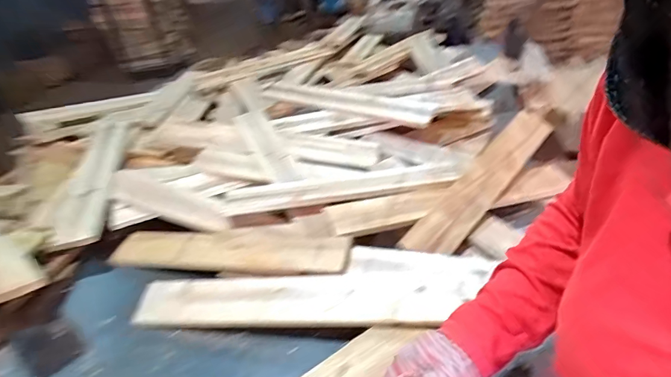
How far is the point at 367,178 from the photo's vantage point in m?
0.827

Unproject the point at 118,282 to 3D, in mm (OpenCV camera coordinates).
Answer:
(-417, 182, 763)

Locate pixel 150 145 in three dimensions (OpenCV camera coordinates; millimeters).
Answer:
(-490, -114, 1049)

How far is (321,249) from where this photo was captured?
68.1 centimetres

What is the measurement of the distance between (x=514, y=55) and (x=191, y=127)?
114.5cm

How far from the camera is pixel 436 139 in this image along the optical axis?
39.14 inches

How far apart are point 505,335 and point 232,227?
553mm

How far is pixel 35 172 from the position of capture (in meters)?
1.105

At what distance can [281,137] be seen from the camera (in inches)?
38.37

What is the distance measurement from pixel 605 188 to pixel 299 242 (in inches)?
20.56

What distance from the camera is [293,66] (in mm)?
1404

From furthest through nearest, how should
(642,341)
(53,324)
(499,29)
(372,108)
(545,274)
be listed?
(499,29) > (372,108) > (53,324) > (545,274) > (642,341)

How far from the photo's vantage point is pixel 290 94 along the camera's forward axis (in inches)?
44.59

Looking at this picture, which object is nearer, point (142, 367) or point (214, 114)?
point (142, 367)

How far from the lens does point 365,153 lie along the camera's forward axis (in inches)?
37.20

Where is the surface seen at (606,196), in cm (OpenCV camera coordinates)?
(17.6, 0.5, 25.7)

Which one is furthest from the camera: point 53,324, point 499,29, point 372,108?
point 499,29

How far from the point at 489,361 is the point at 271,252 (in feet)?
1.362

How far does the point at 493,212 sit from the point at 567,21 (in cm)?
206.5

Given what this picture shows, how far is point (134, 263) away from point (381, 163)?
560 mm

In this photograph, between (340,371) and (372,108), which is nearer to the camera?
(340,371)

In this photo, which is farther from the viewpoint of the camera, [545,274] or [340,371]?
[340,371]

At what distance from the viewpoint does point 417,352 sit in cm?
39.4
